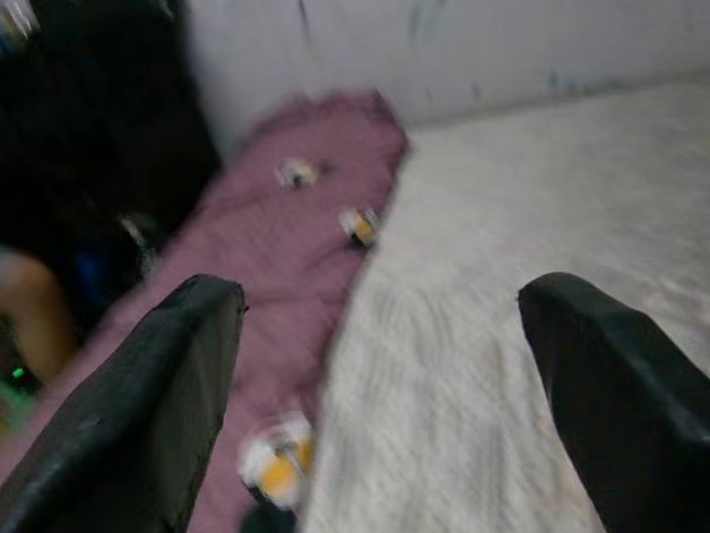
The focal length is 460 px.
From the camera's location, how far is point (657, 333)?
2.83 inches

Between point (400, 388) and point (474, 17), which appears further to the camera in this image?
point (474, 17)

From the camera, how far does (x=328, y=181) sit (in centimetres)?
101.0

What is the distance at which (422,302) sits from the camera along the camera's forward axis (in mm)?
654

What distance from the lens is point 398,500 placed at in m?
0.434

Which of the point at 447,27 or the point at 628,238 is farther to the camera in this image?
the point at 447,27

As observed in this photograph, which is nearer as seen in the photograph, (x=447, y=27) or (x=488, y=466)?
(x=488, y=466)

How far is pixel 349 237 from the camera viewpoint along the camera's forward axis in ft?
2.627

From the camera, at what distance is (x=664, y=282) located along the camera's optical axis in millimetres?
561

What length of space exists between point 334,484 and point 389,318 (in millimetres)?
243

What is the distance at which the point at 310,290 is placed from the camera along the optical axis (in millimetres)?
710

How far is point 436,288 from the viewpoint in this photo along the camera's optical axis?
67.1 centimetres

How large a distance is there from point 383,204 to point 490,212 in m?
0.207

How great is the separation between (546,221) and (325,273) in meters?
0.361

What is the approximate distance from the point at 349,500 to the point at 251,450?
0.120 m

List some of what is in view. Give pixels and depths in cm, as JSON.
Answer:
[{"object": "mattress", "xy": [533, 221], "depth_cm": 74.0}]

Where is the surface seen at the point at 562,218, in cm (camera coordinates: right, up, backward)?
(32.6, 7.4, -72.4)

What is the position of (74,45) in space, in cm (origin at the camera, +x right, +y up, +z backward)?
(-56.5, 44.3, -92.0)
